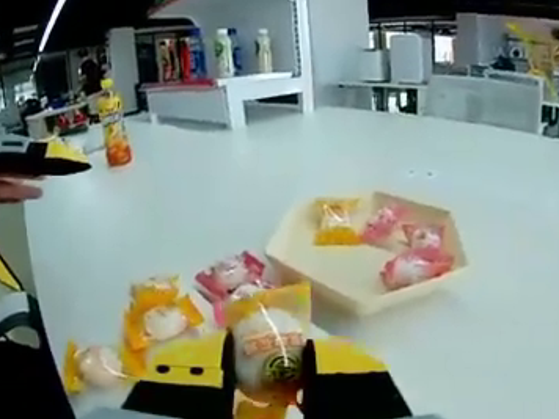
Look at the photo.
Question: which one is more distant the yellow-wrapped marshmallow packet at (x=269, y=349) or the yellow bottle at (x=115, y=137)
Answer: It's the yellow bottle.

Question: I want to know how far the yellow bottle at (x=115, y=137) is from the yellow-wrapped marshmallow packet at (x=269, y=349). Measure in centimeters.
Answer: My estimate is 76.5 cm.

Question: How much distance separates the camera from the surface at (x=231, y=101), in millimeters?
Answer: Looks like 999 mm.

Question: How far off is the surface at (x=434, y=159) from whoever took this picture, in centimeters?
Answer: Maybe 63.3 cm.

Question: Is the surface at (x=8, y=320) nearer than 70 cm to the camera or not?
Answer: yes

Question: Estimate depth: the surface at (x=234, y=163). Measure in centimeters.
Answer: I'd say 69.7 cm.

